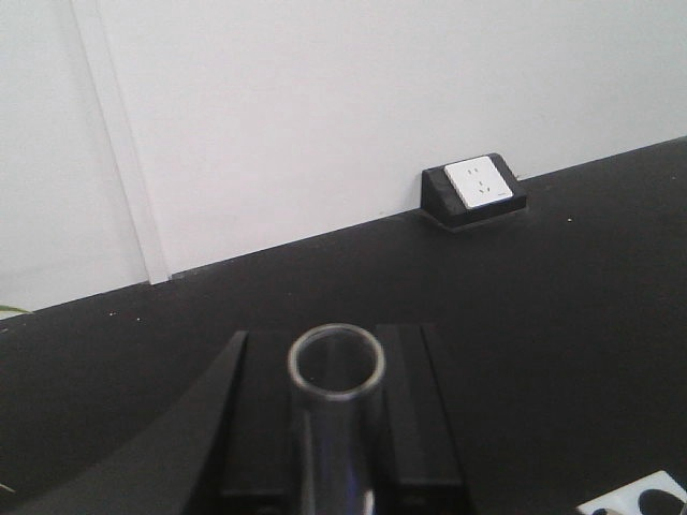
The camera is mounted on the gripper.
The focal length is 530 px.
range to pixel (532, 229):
801 millimetres.
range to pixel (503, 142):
900 millimetres.
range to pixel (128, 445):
79 millimetres.
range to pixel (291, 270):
744 millimetres.
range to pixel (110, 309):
694 millimetres.
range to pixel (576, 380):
537 millimetres.
